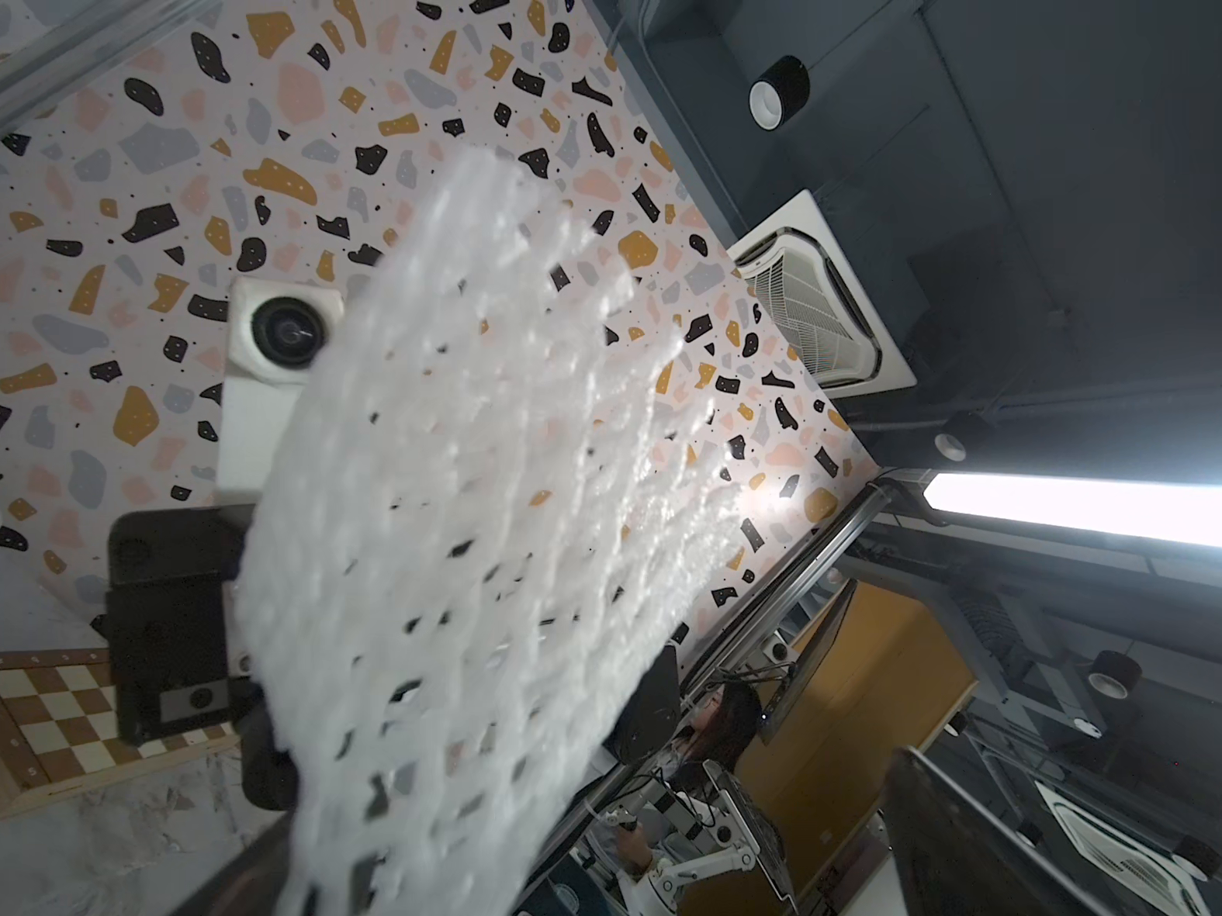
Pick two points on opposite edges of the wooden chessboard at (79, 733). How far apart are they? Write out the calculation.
Physical size: about 12.3 cm
Edges: (54, 650), (96, 787)
Size in pixels = sqrt((96 - 54)^2 + (787 - 650)^2) = 143 px
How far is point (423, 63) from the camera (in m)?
0.672
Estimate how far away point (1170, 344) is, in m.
1.947
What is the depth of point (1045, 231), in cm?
202.8
